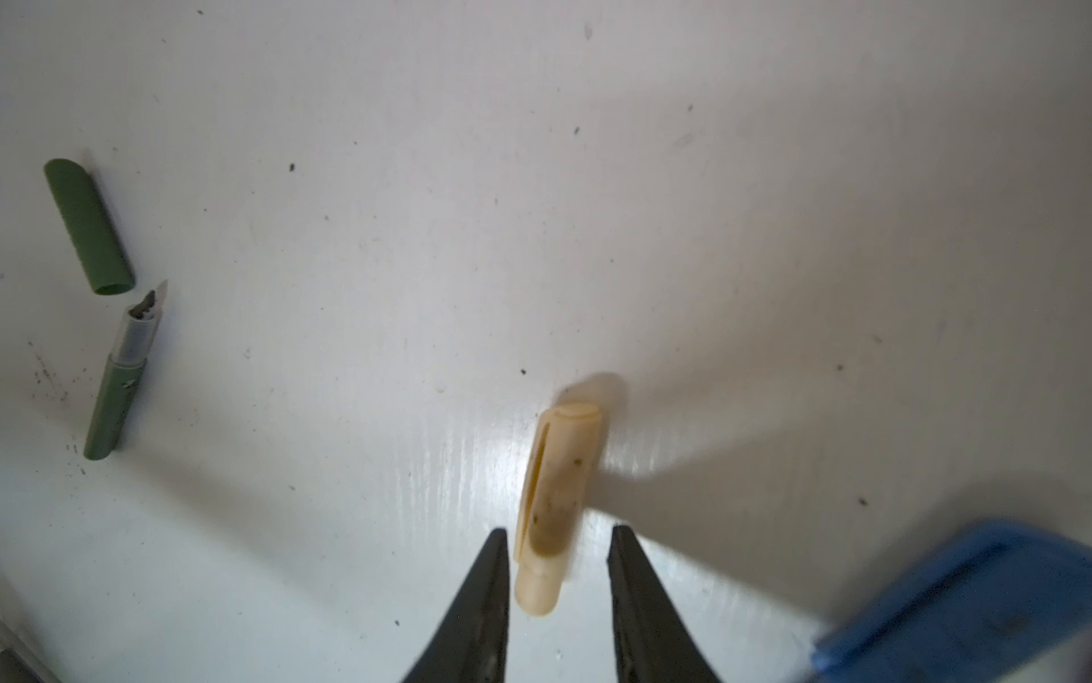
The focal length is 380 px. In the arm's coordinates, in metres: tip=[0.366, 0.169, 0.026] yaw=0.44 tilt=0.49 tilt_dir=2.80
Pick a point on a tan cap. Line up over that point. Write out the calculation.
Tan cap: at (558, 491)
Going straight down, the gripper lands at: (564, 532)
Offset right in the picture: about -0.002 m
Offset up in the picture: about 0.011 m
Picture right, in the arm's axes = (cos(yaw), sin(yaw)) = (cos(0.44), sin(0.44)) = (0.905, 0.426)
Picture up, in the arm's axes = (-sin(yaw), cos(yaw)) = (-0.426, 0.905)
Move = offset right * picture right + offset up * picture up = -0.002 * (0.905, 0.426) + 0.011 * (-0.426, 0.905) = (-0.006, 0.009) m
Target = tip + move = (0.366, 0.169) + (-0.006, 0.009) = (0.360, 0.178) m
Length of the move = sqrt((-0.006)^2 + 0.009^2) = 0.011 m
Lined up before the move (within 0.02 m)? 0.011 < 0.02, so yes
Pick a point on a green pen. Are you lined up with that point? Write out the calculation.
Green pen: at (118, 378)
Going straight down, the gripper lands at: (564, 532)
Offset right in the picture: about -0.220 m
Offset up in the picture: about 0.019 m
Picture right, in the arm's axes = (cos(yaw), sin(yaw)) = (cos(0.44), sin(0.44)) = (0.905, 0.426)
Picture up, in the arm's axes = (-sin(yaw), cos(yaw)) = (-0.426, 0.905)
Move = offset right * picture right + offset up * picture up = -0.220 * (0.905, 0.426) + 0.019 * (-0.426, 0.905) = (-0.207, -0.077) m
Target = tip + move = (0.366, 0.169) + (-0.207, -0.077) = (0.159, 0.092) m
Length of the move = sqrt((-0.207)^2 + (-0.077)^2) = 0.221 m
Lined up (within 0.02 m)? 0.221 >= 0.02, so no
